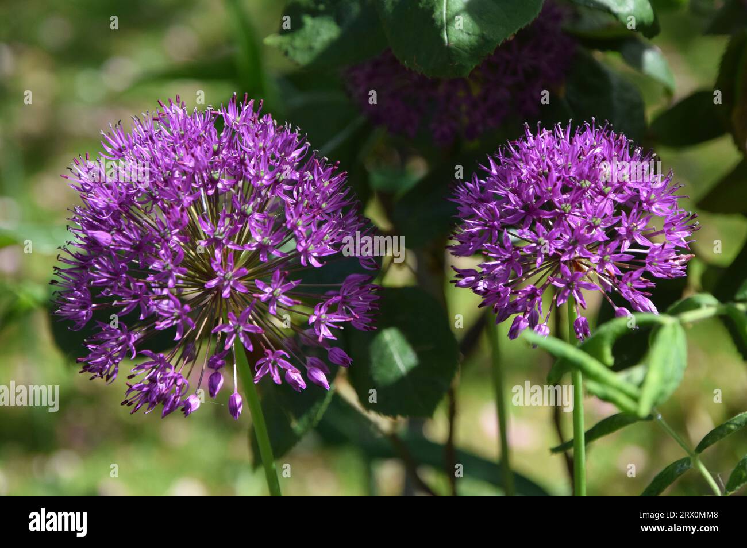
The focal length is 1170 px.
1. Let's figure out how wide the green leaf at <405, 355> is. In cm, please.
roughly 3.7cm
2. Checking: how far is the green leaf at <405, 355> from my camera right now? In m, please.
Roughly 0.396m.
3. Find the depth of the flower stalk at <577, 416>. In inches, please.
Approximately 13.3in.
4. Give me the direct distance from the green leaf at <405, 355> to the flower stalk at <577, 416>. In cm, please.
Around 7.6cm.
